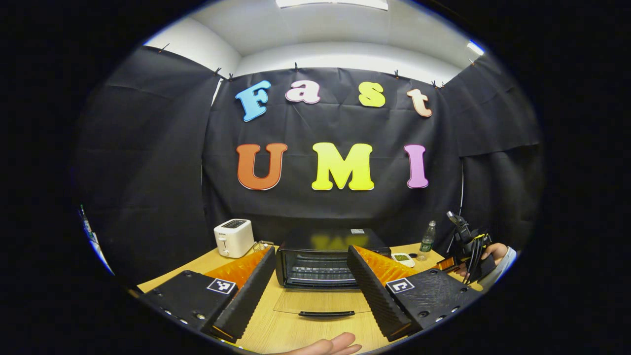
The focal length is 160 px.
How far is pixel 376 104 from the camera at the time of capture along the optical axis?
84.4 centimetres

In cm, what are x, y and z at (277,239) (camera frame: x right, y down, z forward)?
(-19.4, 35.4, 77.9)

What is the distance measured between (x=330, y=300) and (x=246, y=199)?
68.6cm

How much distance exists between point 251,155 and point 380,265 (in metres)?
0.855

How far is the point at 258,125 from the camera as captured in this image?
0.853 meters

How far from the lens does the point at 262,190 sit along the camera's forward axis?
80.2 cm

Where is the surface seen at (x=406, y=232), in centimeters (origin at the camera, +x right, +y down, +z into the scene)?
(53.6, 33.5, 75.0)

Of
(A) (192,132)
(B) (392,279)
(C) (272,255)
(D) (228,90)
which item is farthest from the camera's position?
(D) (228,90)

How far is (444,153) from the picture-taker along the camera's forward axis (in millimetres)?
711

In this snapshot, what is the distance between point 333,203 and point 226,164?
654 millimetres

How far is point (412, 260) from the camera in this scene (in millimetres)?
478

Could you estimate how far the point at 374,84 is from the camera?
0.840 meters

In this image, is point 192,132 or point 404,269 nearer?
point 404,269

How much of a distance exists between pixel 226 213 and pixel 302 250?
66.9cm

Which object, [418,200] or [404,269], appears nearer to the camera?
[404,269]

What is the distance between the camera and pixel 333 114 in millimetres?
837

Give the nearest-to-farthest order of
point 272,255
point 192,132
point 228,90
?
point 272,255, point 192,132, point 228,90

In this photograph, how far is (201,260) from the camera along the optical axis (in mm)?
448

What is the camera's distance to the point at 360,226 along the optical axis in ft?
2.481

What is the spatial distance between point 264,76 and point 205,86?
1.459ft

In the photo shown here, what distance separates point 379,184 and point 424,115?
0.638 meters

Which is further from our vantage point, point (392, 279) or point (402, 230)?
point (402, 230)

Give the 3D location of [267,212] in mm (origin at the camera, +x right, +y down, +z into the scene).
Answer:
(-240, 183, 784)
